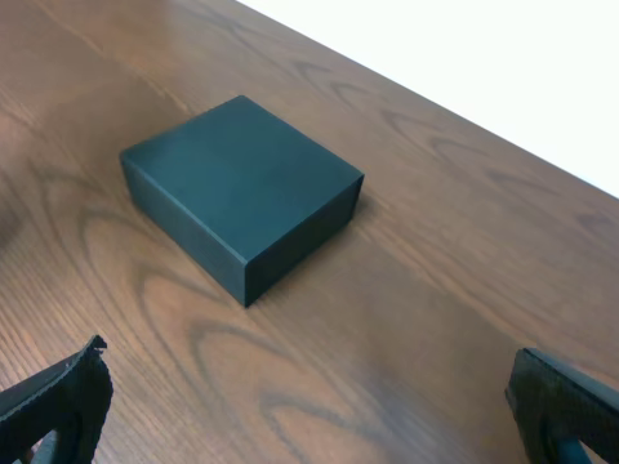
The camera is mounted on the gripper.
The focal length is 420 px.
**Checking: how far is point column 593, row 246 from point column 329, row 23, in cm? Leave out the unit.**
59.7

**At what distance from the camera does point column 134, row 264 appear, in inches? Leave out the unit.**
17.9

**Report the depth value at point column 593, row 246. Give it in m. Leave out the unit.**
0.559

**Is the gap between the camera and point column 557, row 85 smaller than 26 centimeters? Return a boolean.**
False

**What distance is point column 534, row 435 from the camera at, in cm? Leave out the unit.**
8.5

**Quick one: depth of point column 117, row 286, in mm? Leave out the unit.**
436

